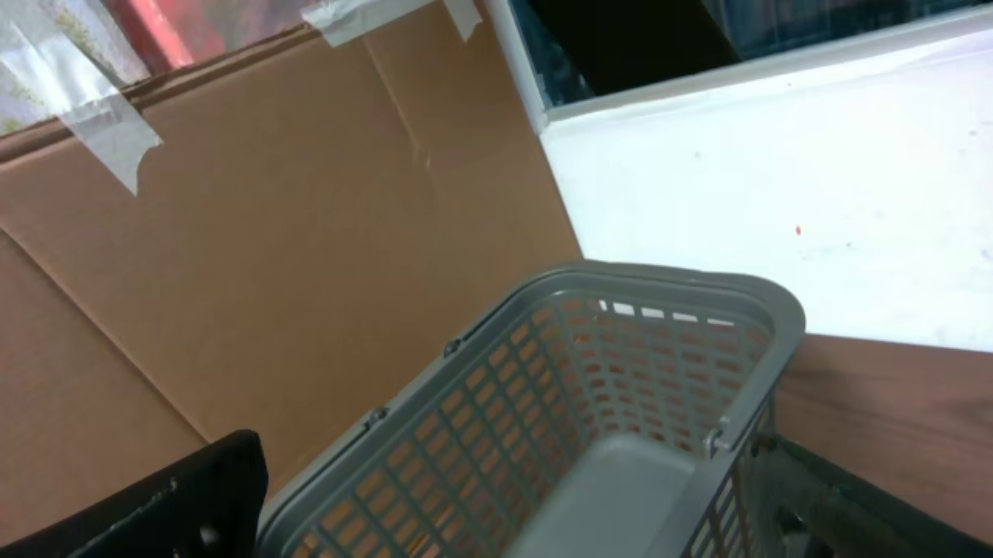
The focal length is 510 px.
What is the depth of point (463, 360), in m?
0.513
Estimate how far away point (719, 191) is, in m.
0.672
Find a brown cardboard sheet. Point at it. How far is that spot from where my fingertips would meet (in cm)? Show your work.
Where the fingertips would meet: at (495, 458), depth ≈ 9.5 cm
Brown cardboard sheet: at (343, 214), depth ≈ 56.9 cm
Forward = object depth − fingertip depth = 56.9 − 9.5 = 47.4 cm
Right of the fingertips ≈ -17.6 cm
Down from the fingertips ≈ -10.8 cm
Distance = √(forward² + right² + down²) = √(47.4² + (-17.6)² + (-10.8)²) = 51.7 cm
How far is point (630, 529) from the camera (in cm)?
53.8
